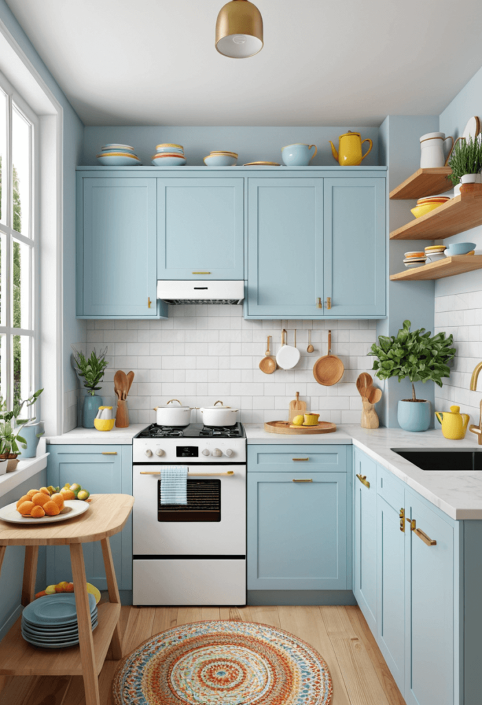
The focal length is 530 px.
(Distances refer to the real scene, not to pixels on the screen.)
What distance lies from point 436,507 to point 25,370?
223 centimetres

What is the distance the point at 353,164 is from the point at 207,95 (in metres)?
0.99

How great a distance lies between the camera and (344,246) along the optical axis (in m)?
3.37

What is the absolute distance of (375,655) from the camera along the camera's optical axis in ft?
8.34

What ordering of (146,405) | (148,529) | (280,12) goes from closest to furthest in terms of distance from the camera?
(280,12), (148,529), (146,405)

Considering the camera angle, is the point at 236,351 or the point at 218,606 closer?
the point at 218,606

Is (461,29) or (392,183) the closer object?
(461,29)

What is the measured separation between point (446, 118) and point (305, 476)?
7.60 feet

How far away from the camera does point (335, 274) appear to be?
3.37 metres

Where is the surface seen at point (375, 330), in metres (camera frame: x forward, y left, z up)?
(3.67, -0.92, 0.15)

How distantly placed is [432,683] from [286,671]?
34.3 inches

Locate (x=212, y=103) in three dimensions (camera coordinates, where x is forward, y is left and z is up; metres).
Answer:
(3.22, 0.17, 1.50)

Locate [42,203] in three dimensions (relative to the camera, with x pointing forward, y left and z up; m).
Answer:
(3.07, 1.14, 0.86)

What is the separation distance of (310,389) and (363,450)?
90 centimetres

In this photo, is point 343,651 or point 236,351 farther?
point 236,351

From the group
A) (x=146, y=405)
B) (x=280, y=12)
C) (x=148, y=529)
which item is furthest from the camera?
(x=146, y=405)

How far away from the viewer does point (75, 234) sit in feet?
11.0

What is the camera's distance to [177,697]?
2248 mm

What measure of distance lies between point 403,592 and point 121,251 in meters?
2.45

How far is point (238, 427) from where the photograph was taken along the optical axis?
11.0 feet

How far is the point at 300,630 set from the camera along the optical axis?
2.78m

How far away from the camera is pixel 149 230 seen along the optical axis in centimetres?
335

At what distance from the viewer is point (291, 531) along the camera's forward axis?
3045 mm
